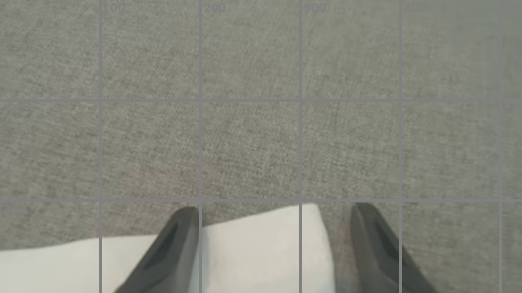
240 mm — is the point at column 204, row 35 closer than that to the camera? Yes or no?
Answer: Yes.
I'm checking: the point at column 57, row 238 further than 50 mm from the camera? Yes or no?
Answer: Yes.
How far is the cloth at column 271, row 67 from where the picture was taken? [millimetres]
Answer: 137 mm.
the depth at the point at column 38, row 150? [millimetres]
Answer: 128 mm.
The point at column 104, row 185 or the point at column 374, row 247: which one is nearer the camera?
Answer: The point at column 374, row 247.
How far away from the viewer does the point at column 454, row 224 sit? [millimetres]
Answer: 104 mm.
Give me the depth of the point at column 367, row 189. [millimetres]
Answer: 111 mm.
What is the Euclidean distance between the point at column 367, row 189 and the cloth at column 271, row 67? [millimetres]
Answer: 56 mm.
